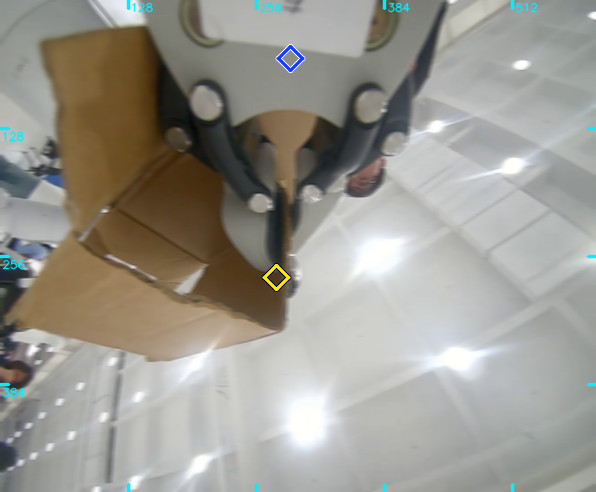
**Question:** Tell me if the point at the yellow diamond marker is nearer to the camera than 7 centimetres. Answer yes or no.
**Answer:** No

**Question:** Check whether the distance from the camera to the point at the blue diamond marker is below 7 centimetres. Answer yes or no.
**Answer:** Yes

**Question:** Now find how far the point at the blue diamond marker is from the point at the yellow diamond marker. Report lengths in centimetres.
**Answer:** Best guess: 9.9 centimetres.

